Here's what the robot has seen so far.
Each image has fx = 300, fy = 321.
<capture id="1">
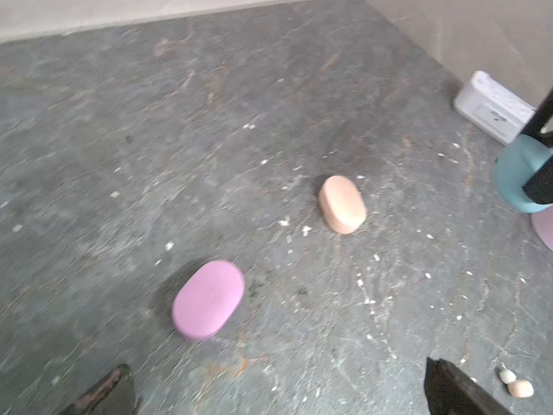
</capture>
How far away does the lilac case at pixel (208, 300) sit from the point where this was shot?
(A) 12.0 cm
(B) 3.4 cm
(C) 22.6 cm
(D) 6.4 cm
C
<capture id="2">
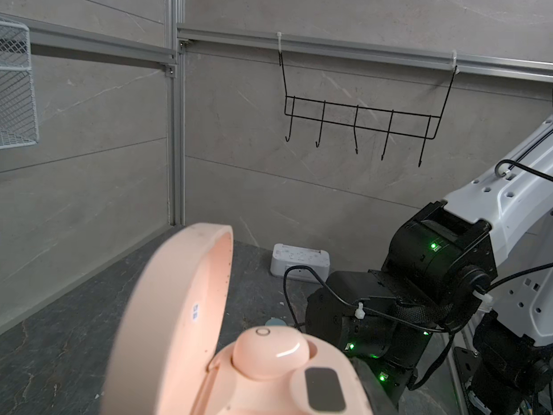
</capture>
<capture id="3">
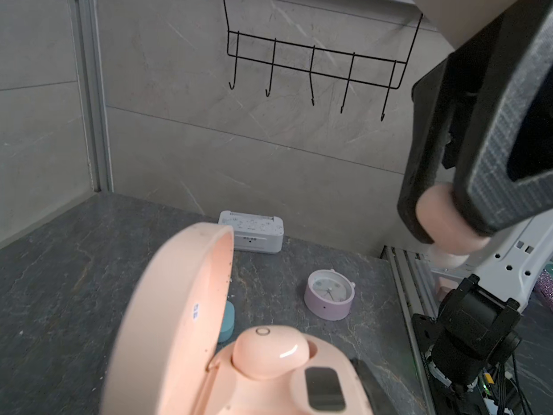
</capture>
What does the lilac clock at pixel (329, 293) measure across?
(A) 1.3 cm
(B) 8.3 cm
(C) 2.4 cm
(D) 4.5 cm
B
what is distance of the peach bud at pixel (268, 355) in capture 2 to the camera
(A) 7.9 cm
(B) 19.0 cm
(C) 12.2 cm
A
